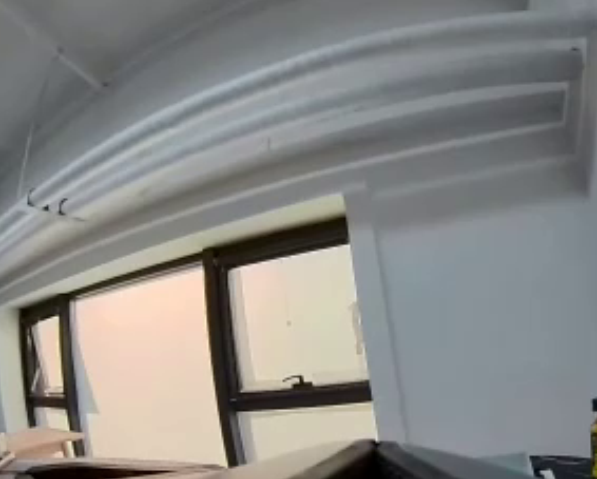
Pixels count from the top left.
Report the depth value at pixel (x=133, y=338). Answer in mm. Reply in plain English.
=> The estimated depth of pixel (x=133, y=338) from the camera is 2231 mm.
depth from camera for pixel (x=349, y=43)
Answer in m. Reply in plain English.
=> Pixel (x=349, y=43) sits 0.984 m from the camera.
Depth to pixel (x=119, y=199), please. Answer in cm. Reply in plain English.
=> Relative to the camera, pixel (x=119, y=199) sits at a depth of 179.4 cm.
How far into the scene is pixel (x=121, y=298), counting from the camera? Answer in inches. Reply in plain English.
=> Pixel (x=121, y=298) appears at a camera distance of 93.6 in.
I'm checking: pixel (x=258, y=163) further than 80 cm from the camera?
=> yes
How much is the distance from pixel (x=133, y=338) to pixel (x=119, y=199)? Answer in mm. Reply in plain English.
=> The straight-line distance between pixel (x=133, y=338) and pixel (x=119, y=199) is 1031 mm.
